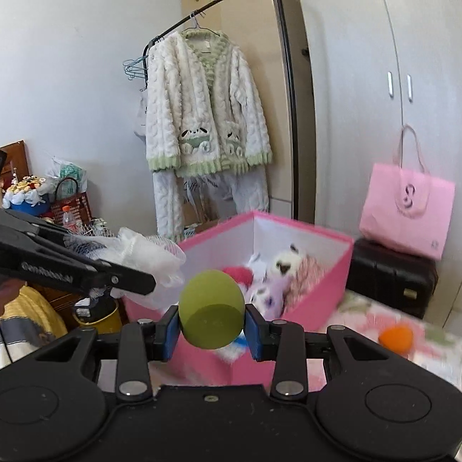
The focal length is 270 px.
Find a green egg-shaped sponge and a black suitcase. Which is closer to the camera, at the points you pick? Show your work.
Green egg-shaped sponge: pixel (211, 300), depth ≈ 12.5 cm
Black suitcase: pixel (402, 281), depth ≈ 66.3 cm
Compare the depths: 12.5 < 66.3
Closer: green egg-shaped sponge
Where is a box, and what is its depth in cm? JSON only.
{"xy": [229, 244], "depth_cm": 47.0}
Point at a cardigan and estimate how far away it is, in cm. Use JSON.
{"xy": [205, 125], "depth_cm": 95.7}
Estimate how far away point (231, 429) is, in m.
0.045
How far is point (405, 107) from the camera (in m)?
0.612
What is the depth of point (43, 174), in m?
1.179
